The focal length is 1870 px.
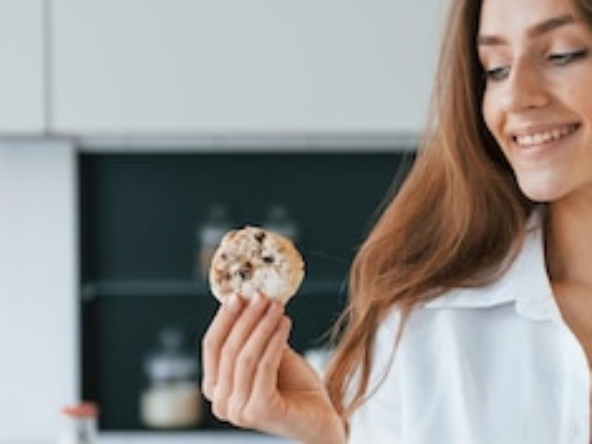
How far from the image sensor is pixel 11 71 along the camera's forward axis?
383cm

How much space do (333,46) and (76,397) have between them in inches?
40.4

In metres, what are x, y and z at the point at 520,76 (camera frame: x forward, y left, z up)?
(1.66, -0.20, 0.13)

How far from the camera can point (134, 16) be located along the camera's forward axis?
3825 millimetres

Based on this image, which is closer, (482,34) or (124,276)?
(482,34)

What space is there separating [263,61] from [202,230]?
582 mm

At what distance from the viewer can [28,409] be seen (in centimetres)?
423

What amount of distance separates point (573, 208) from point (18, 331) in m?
2.61

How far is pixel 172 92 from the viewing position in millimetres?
3824

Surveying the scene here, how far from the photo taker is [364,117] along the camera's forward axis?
12.6ft

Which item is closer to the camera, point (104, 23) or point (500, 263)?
point (500, 263)

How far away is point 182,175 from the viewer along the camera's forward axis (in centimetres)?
427

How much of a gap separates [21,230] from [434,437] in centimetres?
268

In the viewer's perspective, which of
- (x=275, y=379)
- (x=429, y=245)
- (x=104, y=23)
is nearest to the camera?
(x=275, y=379)

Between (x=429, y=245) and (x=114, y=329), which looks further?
(x=114, y=329)

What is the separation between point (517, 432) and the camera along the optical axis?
1.67 meters

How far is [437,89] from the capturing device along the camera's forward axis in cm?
180

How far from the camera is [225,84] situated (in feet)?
12.5

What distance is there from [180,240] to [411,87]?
2.46 feet

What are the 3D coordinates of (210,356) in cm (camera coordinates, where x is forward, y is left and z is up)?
(150, 7, -11)

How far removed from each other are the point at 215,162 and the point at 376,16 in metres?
0.64

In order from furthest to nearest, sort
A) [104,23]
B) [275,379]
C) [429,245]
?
[104,23]
[429,245]
[275,379]

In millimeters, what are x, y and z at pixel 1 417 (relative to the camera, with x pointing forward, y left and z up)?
(4244, 663, -440)
